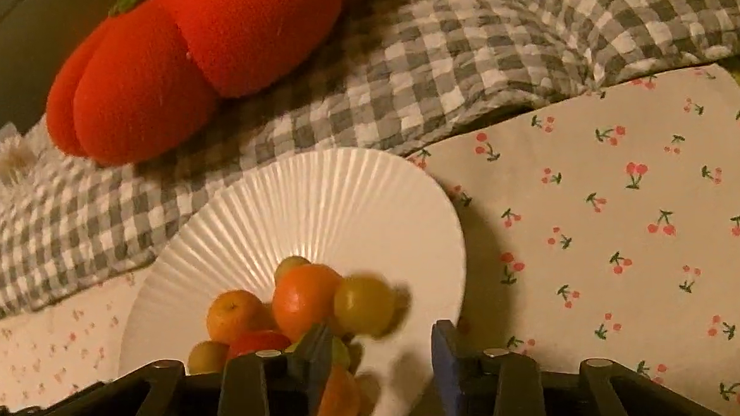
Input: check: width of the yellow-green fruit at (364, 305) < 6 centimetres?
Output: yes
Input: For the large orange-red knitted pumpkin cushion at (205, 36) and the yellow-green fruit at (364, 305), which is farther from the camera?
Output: the large orange-red knitted pumpkin cushion
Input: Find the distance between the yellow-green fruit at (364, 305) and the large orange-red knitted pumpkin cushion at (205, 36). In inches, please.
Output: 8.4 inches
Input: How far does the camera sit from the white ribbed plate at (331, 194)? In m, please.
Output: 0.282 metres
